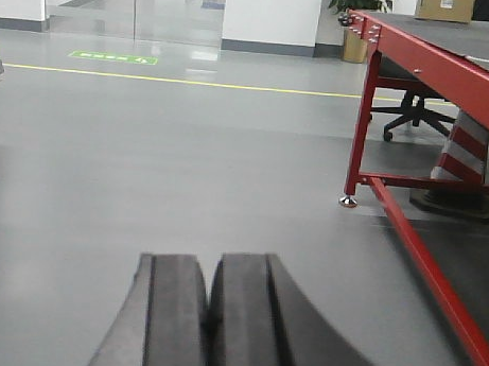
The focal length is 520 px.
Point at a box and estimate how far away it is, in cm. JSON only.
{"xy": [448, 2], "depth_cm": 233.8}
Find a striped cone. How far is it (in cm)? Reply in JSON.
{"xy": [481, 208], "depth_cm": 214.5}
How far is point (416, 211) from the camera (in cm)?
213.2
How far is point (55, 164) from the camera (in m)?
2.44
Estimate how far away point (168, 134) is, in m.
2.96
